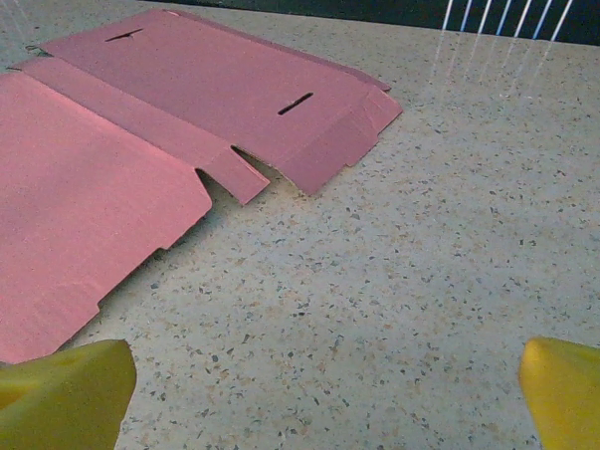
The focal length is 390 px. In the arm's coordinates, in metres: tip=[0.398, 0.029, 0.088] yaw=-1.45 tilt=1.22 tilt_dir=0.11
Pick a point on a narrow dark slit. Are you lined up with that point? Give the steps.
Narrow dark slit: pixel (284, 111)
Going straight down, the gripper lands at: (315, 444)
Offset right in the image ≈ -0.025 m
Offset up in the image ≈ 0.200 m
Image right, in the arm's axes = (cos(yaw), sin(yaw)) = (cos(-1.45), sin(-1.45)) = (0.121, -0.993)
Image up, in the arm's axes = (-sin(yaw), cos(yaw)) = (0.993, 0.121)
Move = offset right × image right + offset up × image up = -0.025 × (0.121, -0.993) + 0.200 × (0.993, 0.121) = (0.196, 0.049) m
Goal = tip + move = (0.398, 0.029) + (0.196, 0.049) = (0.594, 0.078) m
Length of the move = √(0.196² + 0.049²) = 0.202 m
Lined up (within 0.02 m)? 0.202 ≥ 0.02, so no
